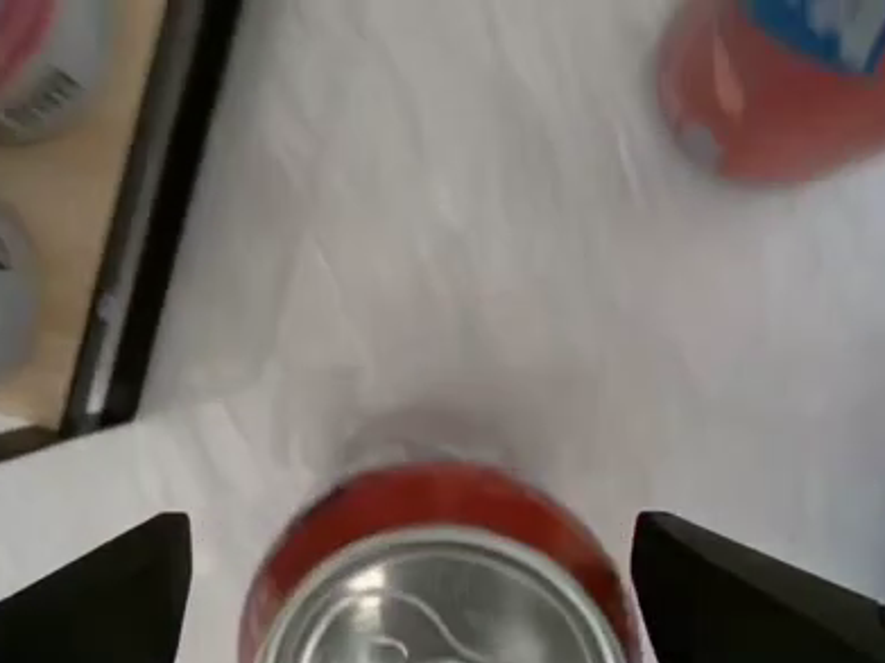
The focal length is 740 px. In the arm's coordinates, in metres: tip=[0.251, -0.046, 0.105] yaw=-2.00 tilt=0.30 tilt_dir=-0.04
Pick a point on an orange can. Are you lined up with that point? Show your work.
Orange can: at (806, 82)
Where the gripper would land: (416, 450)
Error right in the image ≈ 0.077 m
Error up in the image ≈ 0.081 m
Image right, in the arm's axes = (cos(yaw), sin(yaw)) = (cos(-2.00), sin(-2.00)) = (-0.416, -0.909)
Image up, in the arm's axes = (-sin(yaw), cos(yaw)) = (0.909, -0.416)
Move = error right * image right + error up * image up = 0.077 * (-0.416, -0.909) + 0.081 * (0.909, -0.416) = (0.042, -0.104) m
New position = tip + move = (0.251, -0.046) + (0.042, -0.104) = (0.293, -0.150) m
Length of the move = sqrt(0.042^2 + (-0.104)^2) = 0.112 m
Lined up (within 0.02 m)? 0.112 >= 0.02, so no
